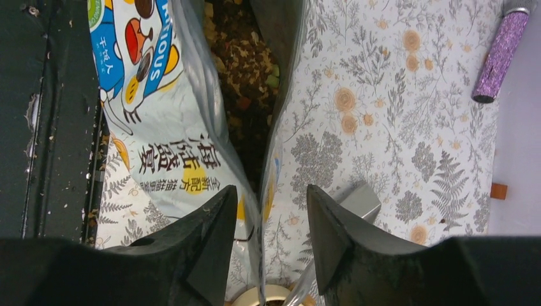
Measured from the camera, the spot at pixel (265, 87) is 11 inches away.
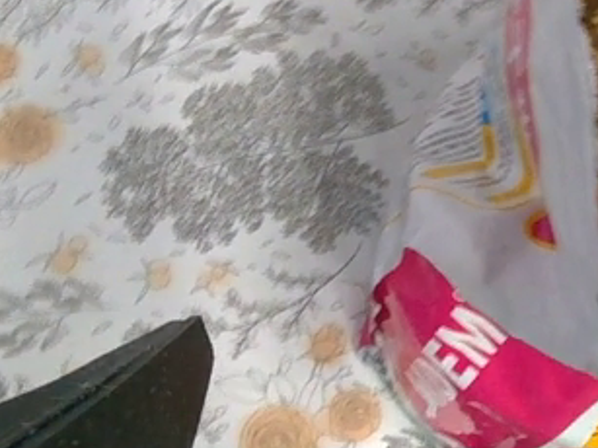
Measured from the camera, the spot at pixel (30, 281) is 18 inches away.
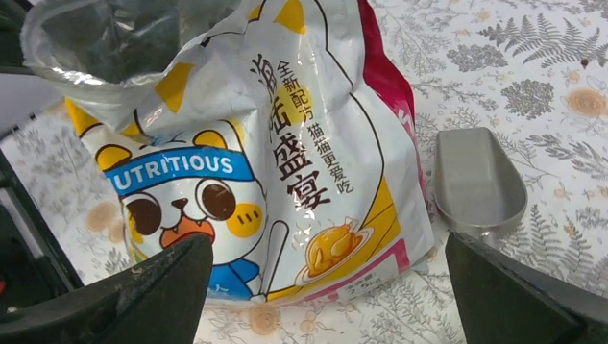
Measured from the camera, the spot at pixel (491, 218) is 15 inches away.
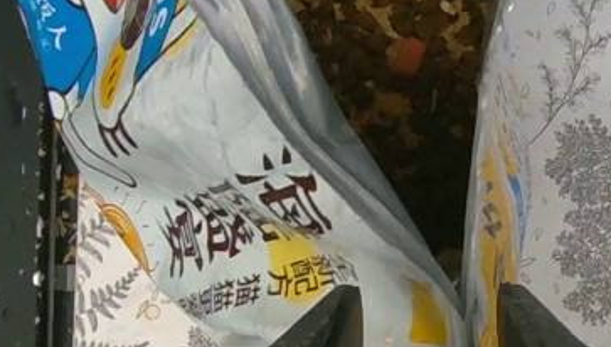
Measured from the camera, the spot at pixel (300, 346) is 4 inches away.
